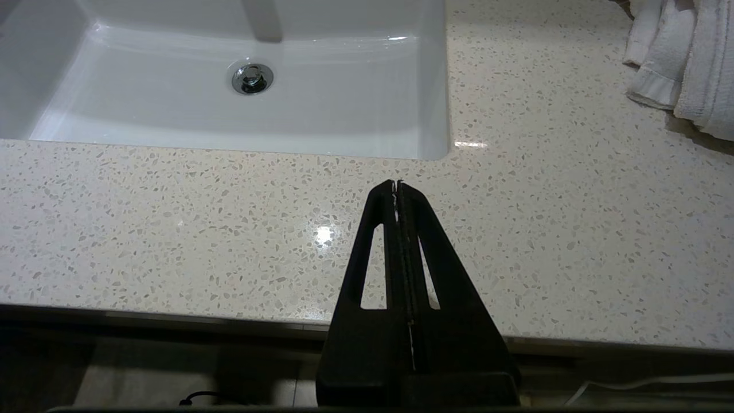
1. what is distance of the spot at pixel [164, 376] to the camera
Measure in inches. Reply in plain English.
33.3 inches from the camera.
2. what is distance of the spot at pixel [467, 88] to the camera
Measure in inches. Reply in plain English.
13.0 inches from the camera.
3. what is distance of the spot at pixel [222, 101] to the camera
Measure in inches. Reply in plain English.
19.8 inches from the camera.
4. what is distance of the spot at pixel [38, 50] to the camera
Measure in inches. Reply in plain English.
18.1 inches from the camera.
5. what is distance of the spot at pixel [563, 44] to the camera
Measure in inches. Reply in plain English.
13.8 inches from the camera.
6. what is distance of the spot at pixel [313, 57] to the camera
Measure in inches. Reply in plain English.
21.0 inches from the camera.
